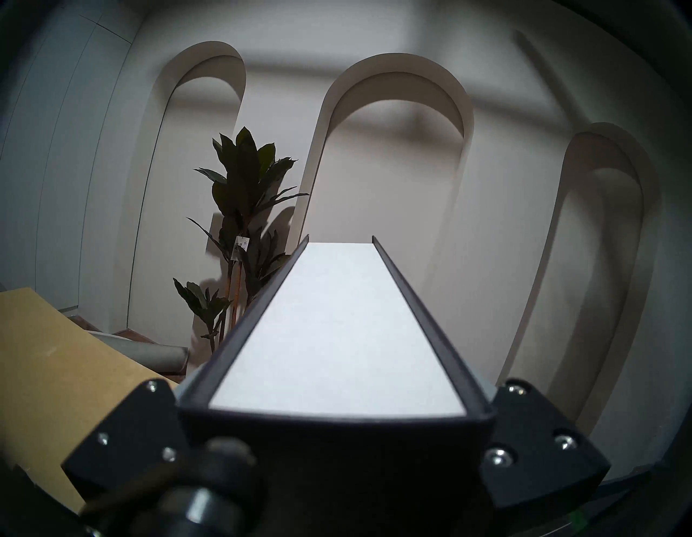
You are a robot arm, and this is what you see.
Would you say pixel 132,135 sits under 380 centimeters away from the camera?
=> yes
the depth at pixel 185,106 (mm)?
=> 1681 millimeters
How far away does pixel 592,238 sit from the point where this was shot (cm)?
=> 131.4 centimeters
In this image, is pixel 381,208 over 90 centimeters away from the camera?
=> yes
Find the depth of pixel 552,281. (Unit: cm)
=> 138.1 centimeters
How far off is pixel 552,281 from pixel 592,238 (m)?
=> 0.370 meters
